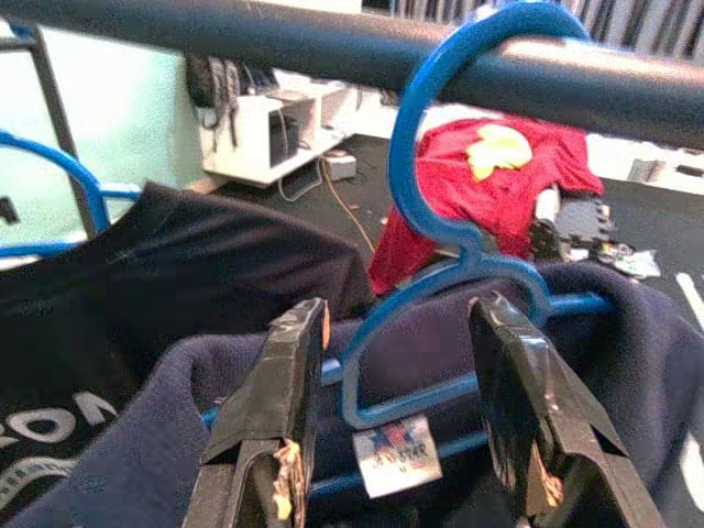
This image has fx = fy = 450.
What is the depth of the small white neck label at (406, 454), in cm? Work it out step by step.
Real span: about 3.3 cm
Endpoints: (359, 468), (435, 446)
Span in pixels = sqrt((435 - 359)^2 + (468 - 446)^2) = 79 px
Depth = focal length * real span / span in pixels = 450 * 3.3 / 79 = 18.8 cm
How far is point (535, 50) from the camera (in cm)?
9.7
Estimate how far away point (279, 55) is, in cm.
11.3
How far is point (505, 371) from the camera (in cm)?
8.2
